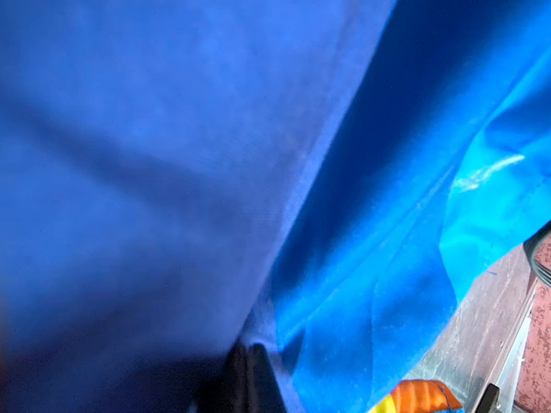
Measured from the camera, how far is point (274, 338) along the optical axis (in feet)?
0.37

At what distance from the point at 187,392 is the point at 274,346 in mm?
32

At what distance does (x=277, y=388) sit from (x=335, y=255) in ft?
0.13

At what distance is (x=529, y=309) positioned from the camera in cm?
61.9

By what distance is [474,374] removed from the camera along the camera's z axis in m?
0.39

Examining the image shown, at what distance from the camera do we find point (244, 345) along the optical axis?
9.9 cm

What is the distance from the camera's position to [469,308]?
0.30 metres

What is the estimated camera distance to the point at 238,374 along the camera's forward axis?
0.09m

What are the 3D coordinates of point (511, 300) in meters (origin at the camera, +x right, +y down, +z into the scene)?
(0.277, 0.100, 0.456)

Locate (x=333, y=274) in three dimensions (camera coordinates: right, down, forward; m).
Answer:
(0.017, 0.019, 0.111)

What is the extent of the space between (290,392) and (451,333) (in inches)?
7.69

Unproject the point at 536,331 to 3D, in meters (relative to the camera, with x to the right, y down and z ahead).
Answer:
(0.428, 0.189, 0.647)

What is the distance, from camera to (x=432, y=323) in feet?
0.57

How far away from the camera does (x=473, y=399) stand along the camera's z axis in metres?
0.42

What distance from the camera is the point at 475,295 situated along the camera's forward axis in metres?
0.31
